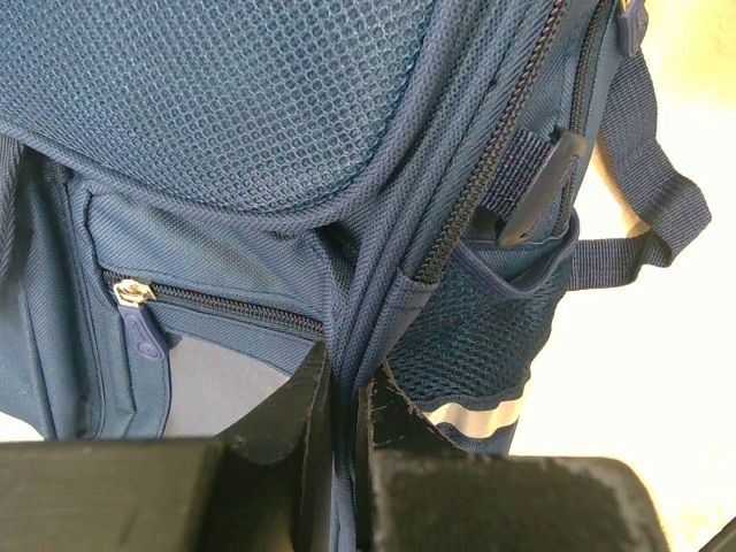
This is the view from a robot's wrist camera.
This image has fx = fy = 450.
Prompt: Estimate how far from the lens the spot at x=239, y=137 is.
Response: Approximately 4.3 inches.

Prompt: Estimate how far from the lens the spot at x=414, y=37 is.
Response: Approximately 3.8 inches.

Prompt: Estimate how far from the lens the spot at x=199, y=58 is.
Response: Approximately 4.2 inches.

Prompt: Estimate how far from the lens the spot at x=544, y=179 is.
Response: Approximately 5.5 inches.

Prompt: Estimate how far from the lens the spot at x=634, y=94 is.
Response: Approximately 8.1 inches.

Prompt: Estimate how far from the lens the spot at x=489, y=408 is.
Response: Approximately 6.4 inches.

